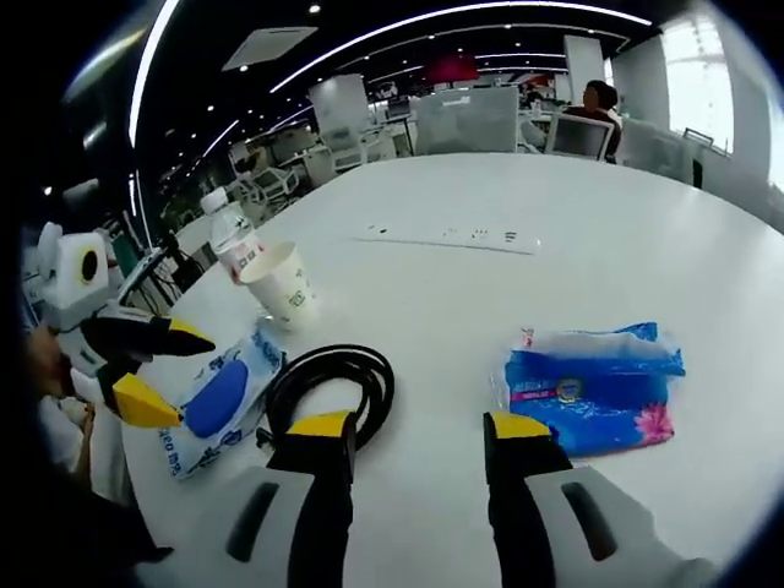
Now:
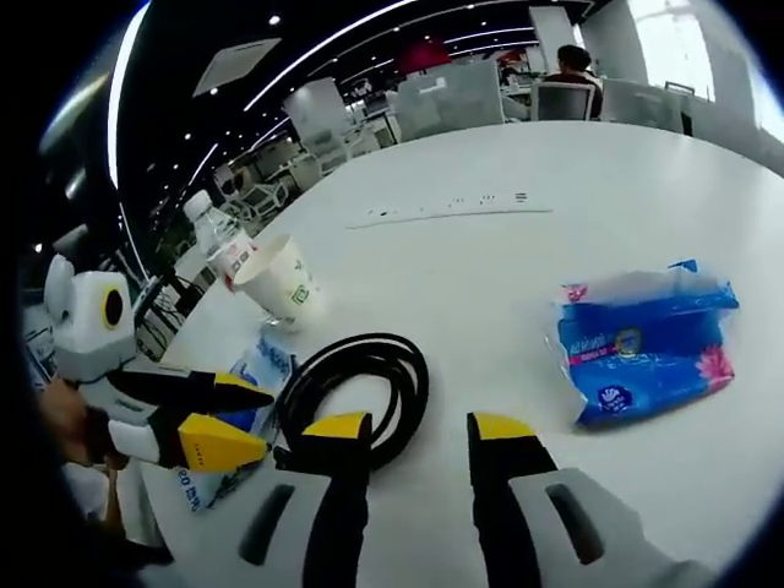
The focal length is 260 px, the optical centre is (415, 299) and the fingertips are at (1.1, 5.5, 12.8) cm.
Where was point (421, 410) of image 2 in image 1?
[384, 415]
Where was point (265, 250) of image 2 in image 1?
[270, 252]
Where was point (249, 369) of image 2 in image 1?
[242, 356]
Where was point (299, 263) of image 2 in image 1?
[300, 272]
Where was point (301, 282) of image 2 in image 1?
[300, 288]
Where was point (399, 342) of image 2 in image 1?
[373, 355]
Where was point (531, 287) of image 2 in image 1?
[497, 325]
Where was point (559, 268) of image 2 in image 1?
[527, 312]
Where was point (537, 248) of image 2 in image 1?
[512, 289]
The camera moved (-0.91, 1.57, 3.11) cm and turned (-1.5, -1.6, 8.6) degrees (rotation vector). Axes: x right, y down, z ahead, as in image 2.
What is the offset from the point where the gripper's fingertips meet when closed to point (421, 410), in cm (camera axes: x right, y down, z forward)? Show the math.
Match in image 1: (384, 415)
Lens distortion: too large to triangulate
Estimated depth ~ 14.6 cm
Right of the camera ~ 0.4 cm
Down from the camera ~ 6.7 cm
Offset = (right, down, depth) - fingertips = (0.4, 6.7, 14.6) - (1.1, 5.5, 12.8) = (-0.7, 1.2, 1.8) cm
If I closed now, would that point be between the fingertips? no
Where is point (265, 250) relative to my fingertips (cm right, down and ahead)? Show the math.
Match in image 1: (270, 252)
Lens distortion: too large to triangulate
Estimated depth ~ 23.8 cm
Right of the camera ~ -15.9 cm
Down from the camera ~ -5.2 cm
Offset = (right, down, depth) - fingertips = (-15.9, -5.2, 23.8) - (1.1, 5.5, 12.8) = (-17.0, -10.7, 11.0) cm
If I closed now, would that point be between the fingertips? no
